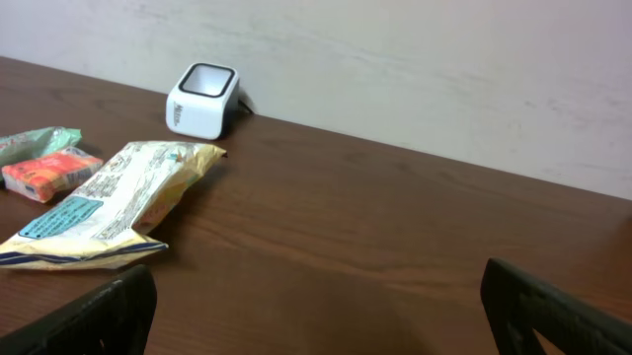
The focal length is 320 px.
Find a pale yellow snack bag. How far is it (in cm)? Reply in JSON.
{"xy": [86, 236], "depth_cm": 24.7}
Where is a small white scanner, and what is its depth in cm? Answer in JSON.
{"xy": [202, 99], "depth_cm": 48.1}
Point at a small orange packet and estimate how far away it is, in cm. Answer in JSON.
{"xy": [40, 177], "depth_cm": 31.3}
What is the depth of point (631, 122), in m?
0.54
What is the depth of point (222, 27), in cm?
56.1
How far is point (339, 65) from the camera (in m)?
0.56
